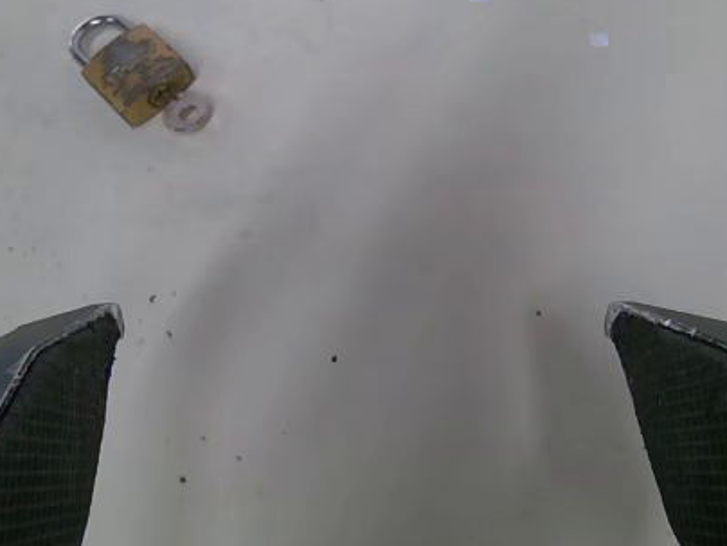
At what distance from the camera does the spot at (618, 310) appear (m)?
Roughly 0.106 metres.
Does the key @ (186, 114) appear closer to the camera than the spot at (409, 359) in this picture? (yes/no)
No.
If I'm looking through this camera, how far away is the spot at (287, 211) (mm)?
Roughly 153 millimetres.
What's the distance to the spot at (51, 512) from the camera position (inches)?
Roughly 2.8 inches.
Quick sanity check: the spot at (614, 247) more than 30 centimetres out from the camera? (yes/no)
No.
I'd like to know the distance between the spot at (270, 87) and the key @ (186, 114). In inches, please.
Roughly 0.8 inches.
